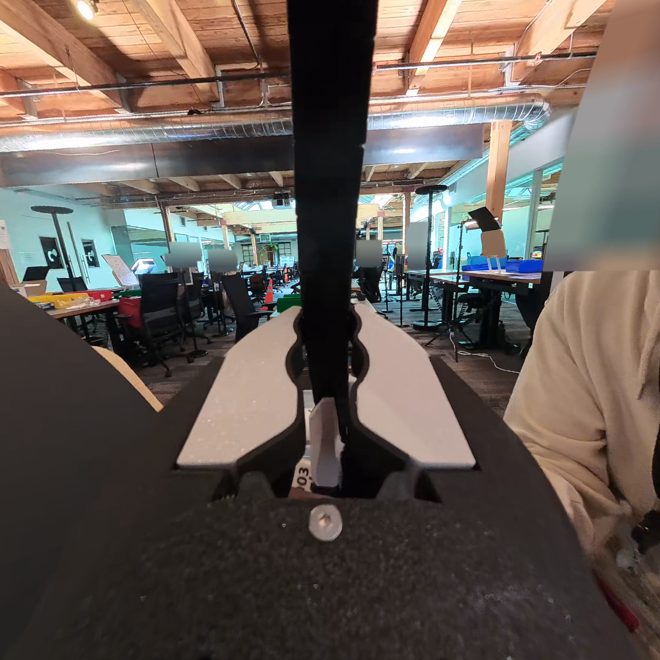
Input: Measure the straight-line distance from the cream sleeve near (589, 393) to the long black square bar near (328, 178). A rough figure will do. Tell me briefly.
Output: Estimated: 0.5 m.
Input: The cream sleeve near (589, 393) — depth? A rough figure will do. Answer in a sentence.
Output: That's 0.4 m.
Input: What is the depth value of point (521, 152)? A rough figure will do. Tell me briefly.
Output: Close to 5.0 m.
